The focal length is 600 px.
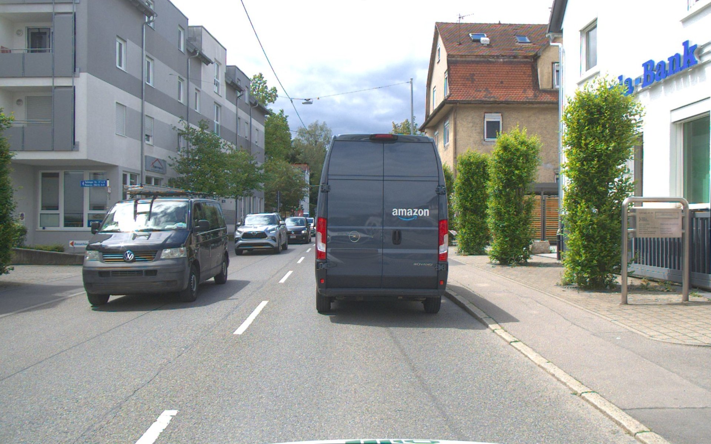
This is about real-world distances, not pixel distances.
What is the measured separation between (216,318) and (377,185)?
122 inches

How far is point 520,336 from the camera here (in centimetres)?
779

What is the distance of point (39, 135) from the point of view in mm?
24369

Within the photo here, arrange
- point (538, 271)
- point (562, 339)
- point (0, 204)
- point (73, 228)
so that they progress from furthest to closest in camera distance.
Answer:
point (73, 228) > point (538, 271) > point (0, 204) > point (562, 339)

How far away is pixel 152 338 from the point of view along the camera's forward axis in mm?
7668

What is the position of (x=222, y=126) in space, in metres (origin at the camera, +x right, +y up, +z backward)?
(-9.96, 6.30, -42.93)

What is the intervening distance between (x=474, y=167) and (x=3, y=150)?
48.4 feet

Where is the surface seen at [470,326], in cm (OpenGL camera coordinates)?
(159, -149, -866)

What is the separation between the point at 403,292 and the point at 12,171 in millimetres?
10083

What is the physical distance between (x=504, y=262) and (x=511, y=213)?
1498 millimetres

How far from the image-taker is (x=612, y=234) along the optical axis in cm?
1132

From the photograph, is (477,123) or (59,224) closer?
(59,224)

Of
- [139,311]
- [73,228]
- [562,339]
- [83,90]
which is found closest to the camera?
[562,339]

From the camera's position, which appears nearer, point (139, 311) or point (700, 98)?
point (139, 311)

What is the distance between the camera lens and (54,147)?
2436cm

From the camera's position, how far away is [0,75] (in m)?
24.4

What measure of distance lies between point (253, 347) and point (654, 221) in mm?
6646

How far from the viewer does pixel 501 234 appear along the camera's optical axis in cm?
1735

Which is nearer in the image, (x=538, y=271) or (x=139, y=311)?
(x=139, y=311)

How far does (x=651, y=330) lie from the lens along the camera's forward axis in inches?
306

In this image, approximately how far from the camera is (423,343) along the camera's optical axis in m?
7.36

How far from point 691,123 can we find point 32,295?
554 inches

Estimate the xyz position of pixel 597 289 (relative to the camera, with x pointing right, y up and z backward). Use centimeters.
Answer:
(455, -130, -1149)
